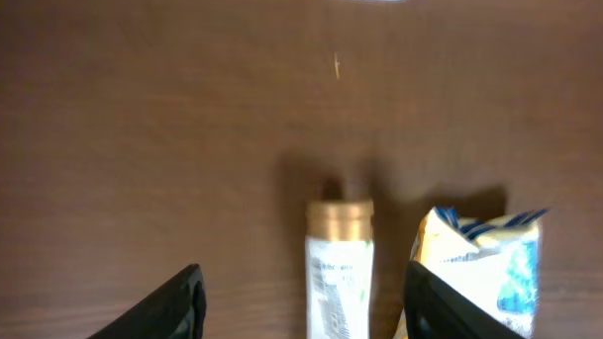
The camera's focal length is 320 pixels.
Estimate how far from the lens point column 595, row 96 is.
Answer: approximately 30.9 centimeters
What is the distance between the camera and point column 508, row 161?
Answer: approximately 29.2 centimeters
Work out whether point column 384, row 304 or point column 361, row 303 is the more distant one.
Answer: point column 384, row 304
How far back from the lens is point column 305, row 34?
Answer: approximately 26.7 centimeters
